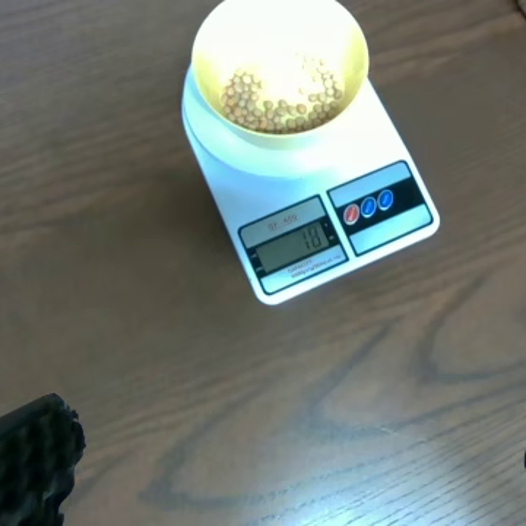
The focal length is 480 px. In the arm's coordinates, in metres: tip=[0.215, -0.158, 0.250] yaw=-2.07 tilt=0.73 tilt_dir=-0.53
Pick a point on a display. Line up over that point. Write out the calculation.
Display: at (303, 241)
Where the gripper would land: (297, 407)
Error right in the picture ≈ 0.002 m
Error up in the picture ≈ 0.119 m
Picture right, in the arm's axes = (cos(yaw), sin(yaw)) = (cos(-2.07), sin(-2.07)) = (-0.479, -0.878)
Picture up, in the arm's axes = (-sin(yaw), cos(yaw)) = (0.878, -0.479)
Move = error right × picture right + error up × picture up = 0.002 × (-0.479, -0.878) + 0.119 × (0.878, -0.479) = (0.104, -0.059) m
Goal = tip + move = (0.215, -0.158) + (0.104, -0.059) = (0.319, -0.217) m
Distance to move = √(0.104² + (-0.059)²) = 0.120 m
Already lined up (within 0.02 m)? 0.120 ≥ 0.02, so no
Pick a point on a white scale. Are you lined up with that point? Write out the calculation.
White scale: at (326, 206)
Where the gripper would land: (297, 407)
Error right in the picture ≈ 0.020 m
Error up in the picture ≈ 0.145 m
Picture right, in the arm's axes = (cos(yaw), sin(yaw)) = (cos(-2.07), sin(-2.07)) = (-0.479, -0.878)
Picture up, in the arm's axes = (-sin(yaw), cos(yaw)) = (0.878, -0.479)
Move = error right × picture right + error up × picture up = 0.020 × (-0.479, -0.878) + 0.145 × (0.878, -0.479) = (0.118, -0.087) m
Goal = tip + move = (0.215, -0.158) + (0.118, -0.087) = (0.333, -0.245) m
Distance to move = √(0.118² + (-0.087)²) = 0.147 m
Lined up (within 0.02 m)? 0.147 ≥ 0.02, so no
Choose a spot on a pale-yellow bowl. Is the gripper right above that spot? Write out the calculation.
Pale-yellow bowl: at (254, 31)
Where the gripper would land: (297, 407)
Error right in the picture ≈ -0.035 m
Error up in the picture ≈ 0.263 m
Picture right, in the arm's axes = (cos(yaw), sin(yaw)) = (cos(-2.07), sin(-2.07)) = (-0.479, -0.878)
Picture up, in the arm's axes = (-sin(yaw), cos(yaw)) = (0.878, -0.479)
Move = error right × picture right + error up × picture up = -0.035 × (-0.479, -0.878) + 0.263 × (0.878, -0.479) = (0.248, -0.095) m
Goal = tip + move = (0.215, -0.158) + (0.248, -0.095) = (0.463, -0.253) m
Distance to move = √(0.248² + (-0.095)²) = 0.266 m
Lined up (within 0.02 m)? 0.266 ≥ 0.02, so no
